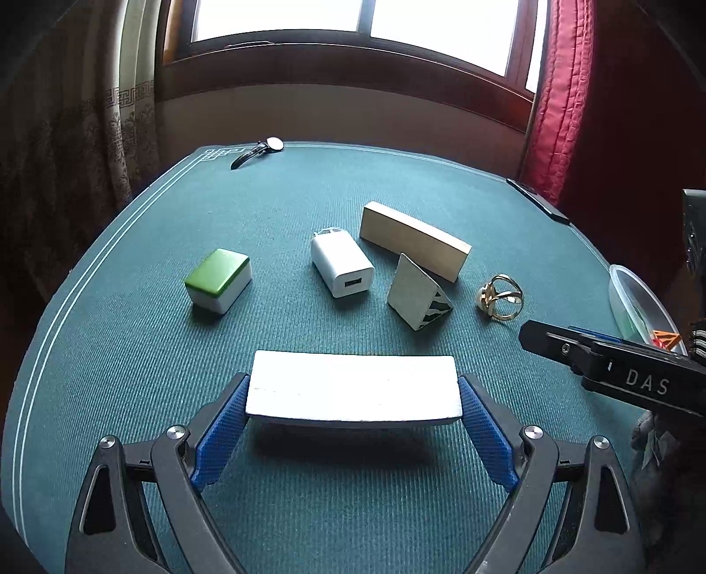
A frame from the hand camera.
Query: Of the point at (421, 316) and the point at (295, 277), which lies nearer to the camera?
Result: the point at (421, 316)
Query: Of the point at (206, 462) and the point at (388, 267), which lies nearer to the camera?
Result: the point at (206, 462)
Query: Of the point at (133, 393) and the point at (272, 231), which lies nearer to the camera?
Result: the point at (133, 393)
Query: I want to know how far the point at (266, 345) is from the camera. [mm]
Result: 144mm
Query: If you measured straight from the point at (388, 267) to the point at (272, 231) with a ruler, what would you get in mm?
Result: 103mm
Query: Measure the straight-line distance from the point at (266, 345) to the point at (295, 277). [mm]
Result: 58mm
